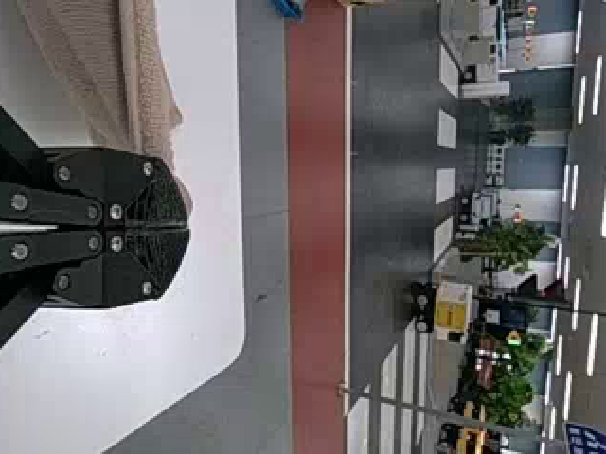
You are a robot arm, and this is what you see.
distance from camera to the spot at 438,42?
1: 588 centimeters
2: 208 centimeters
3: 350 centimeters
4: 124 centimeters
1

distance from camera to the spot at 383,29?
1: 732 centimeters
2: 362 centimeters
2

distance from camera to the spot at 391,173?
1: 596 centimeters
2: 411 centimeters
2

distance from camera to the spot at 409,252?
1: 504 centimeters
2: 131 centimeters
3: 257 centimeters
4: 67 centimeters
1

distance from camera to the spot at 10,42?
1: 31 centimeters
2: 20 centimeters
1

